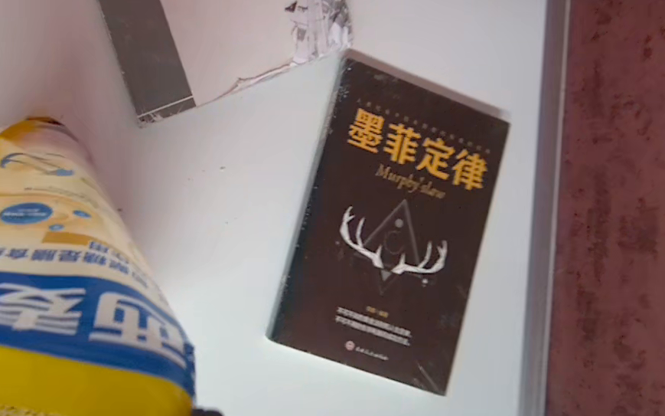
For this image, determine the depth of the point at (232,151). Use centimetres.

The estimated depth of the point at (232,151) from the camera is 38.7cm.

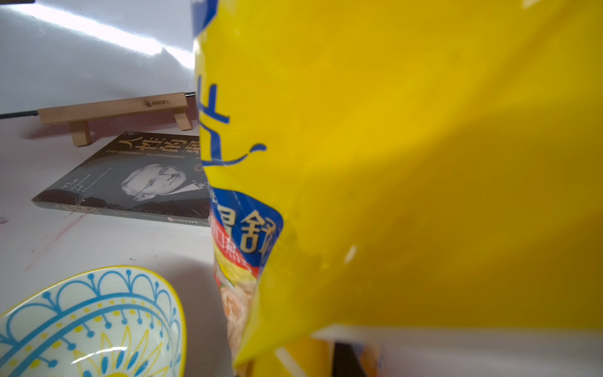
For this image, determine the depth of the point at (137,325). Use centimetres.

The estimated depth of the point at (137,325) from the camera is 14.4cm.

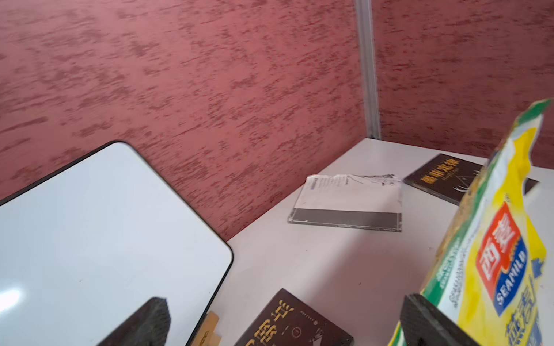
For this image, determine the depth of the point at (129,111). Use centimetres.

The estimated depth of the point at (129,111) from the camera is 45.9cm.

